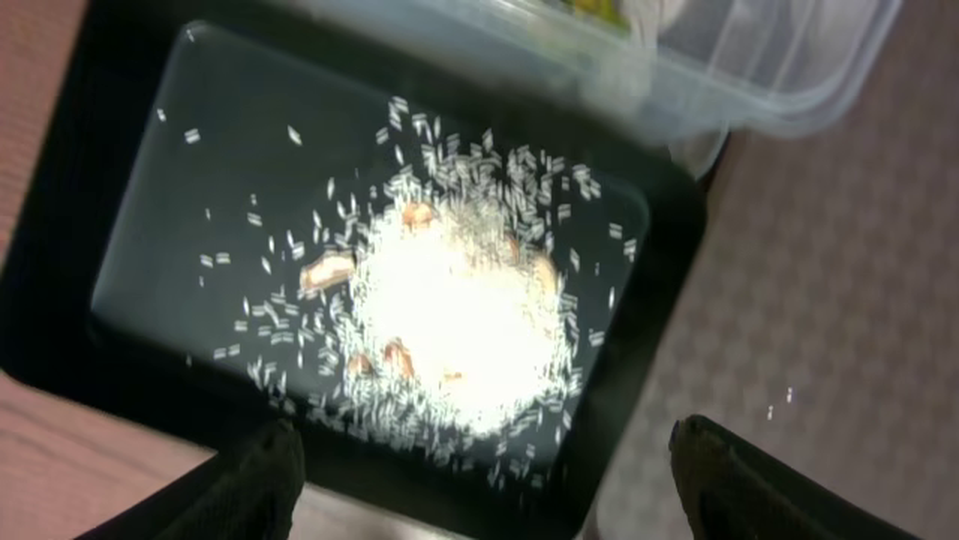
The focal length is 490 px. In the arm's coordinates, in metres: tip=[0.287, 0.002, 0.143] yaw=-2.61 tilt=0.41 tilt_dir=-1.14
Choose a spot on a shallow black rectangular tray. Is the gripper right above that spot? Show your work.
Shallow black rectangular tray: at (204, 407)
Spot straight below the gripper: (468, 323)
Error right in the picture ≈ -0.131 m
Error up in the picture ≈ -0.044 m
Picture right, in the arm's axes = (cos(yaw), sin(yaw)) = (cos(-2.61), sin(-2.61)) = (-0.862, -0.507)
Picture up, in the arm's axes = (-sin(yaw), cos(yaw)) = (0.507, -0.862)
Move = error right * picture right + error up * picture up = -0.131 * (-0.862, -0.507) + (-0.044) * (0.507, -0.862) = (0.091, 0.104) m
Goal = tip + move = (0.287, 0.002) + (0.091, 0.104) = (0.378, 0.106) m
Distance to move = sqrt(0.091^2 + 0.104^2) = 0.138 m
Lined up (within 0.02 m)? 0.138 >= 0.02, so no
